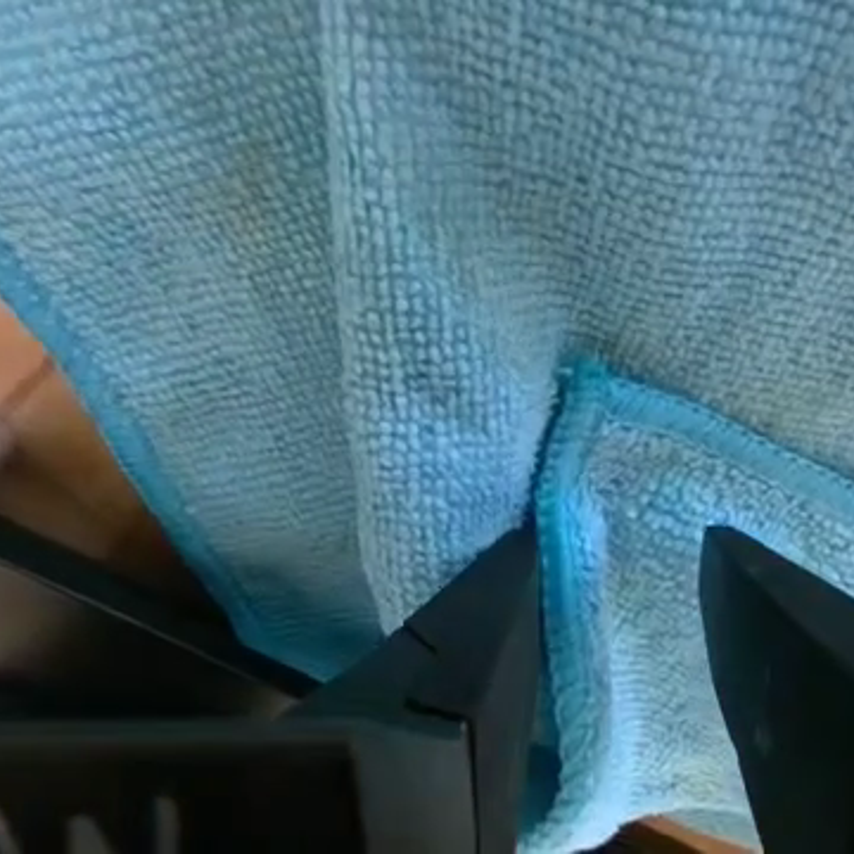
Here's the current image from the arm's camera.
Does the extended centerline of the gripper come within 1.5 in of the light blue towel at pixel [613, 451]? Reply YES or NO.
YES.
